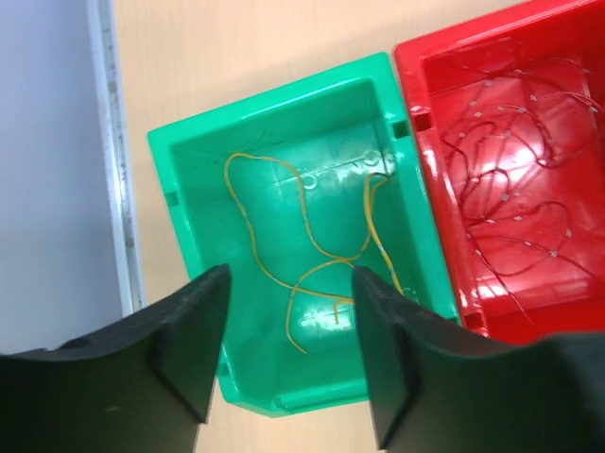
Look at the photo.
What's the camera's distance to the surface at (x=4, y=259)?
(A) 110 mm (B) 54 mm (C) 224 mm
(C)
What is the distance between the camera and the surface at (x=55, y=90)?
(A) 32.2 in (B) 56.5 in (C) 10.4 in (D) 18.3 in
(C)
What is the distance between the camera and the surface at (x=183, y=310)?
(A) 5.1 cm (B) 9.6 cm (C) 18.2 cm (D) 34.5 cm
(B)
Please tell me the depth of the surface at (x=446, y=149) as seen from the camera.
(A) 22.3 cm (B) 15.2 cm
(A)
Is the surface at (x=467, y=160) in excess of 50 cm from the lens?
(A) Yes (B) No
(B)
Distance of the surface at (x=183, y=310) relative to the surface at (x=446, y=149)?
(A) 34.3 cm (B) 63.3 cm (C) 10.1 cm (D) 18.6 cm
(D)
